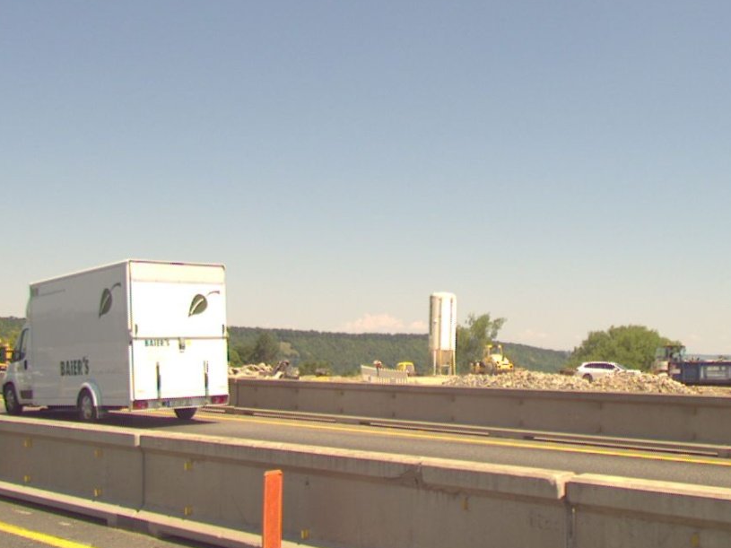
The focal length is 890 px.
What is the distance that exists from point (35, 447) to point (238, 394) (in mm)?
8524

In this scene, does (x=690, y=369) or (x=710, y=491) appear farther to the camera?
(x=690, y=369)

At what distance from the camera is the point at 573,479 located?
9.81 meters

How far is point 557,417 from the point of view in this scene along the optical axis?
13.6 meters

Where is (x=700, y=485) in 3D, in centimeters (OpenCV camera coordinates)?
(356, 218, 930)

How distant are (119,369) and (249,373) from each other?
94.6 inches

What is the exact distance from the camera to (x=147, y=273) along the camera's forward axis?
16.0 metres

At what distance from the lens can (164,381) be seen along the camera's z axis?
15.9 m

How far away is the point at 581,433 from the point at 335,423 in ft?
19.9

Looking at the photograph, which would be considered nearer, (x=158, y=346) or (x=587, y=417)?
(x=587, y=417)

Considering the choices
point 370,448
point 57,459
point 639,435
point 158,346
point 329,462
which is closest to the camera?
point 57,459

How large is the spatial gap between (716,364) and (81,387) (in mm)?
47136

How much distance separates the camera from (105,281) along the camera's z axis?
677 inches

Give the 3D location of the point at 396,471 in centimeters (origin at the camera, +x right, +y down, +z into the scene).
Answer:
(39, 235, 1084)

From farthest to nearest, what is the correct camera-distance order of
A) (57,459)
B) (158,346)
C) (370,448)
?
(158,346) → (370,448) → (57,459)

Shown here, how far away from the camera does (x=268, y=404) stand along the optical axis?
63.3 feet

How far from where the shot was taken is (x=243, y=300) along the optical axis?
1725cm

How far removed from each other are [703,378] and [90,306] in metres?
46.1

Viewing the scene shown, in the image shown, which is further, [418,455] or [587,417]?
[587,417]

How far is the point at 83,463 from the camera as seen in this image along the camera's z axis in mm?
7851

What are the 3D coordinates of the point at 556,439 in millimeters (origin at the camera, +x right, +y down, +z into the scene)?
(2910, 2438, 13435)

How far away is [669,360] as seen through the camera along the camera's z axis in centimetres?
6192

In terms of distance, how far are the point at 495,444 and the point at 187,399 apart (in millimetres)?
5871
